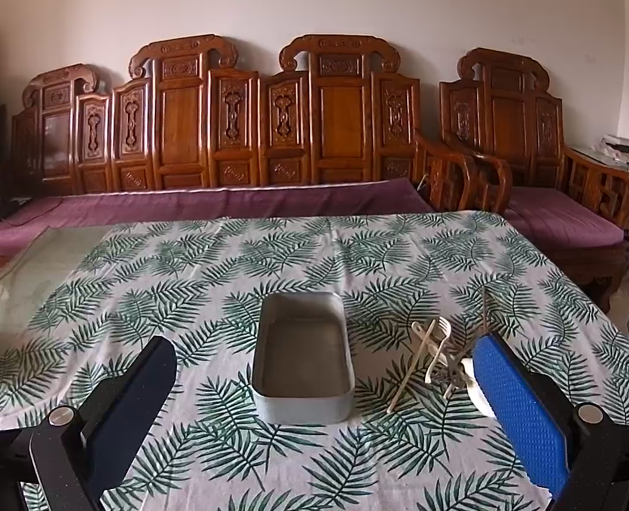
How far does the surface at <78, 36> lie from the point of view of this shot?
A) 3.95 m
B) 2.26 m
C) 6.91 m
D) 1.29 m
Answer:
D
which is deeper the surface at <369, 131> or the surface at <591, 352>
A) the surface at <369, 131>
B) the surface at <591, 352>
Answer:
A
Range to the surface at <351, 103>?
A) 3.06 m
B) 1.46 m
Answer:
B
